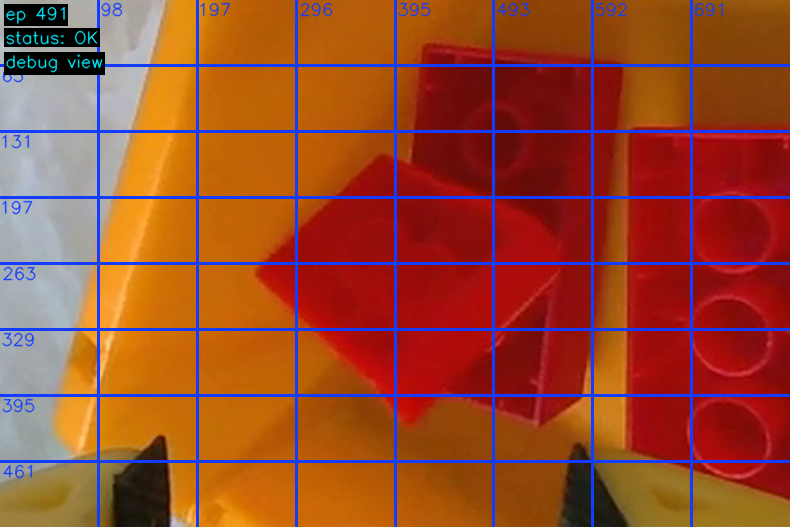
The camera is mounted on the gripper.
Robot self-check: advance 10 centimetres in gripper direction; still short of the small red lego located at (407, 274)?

No.

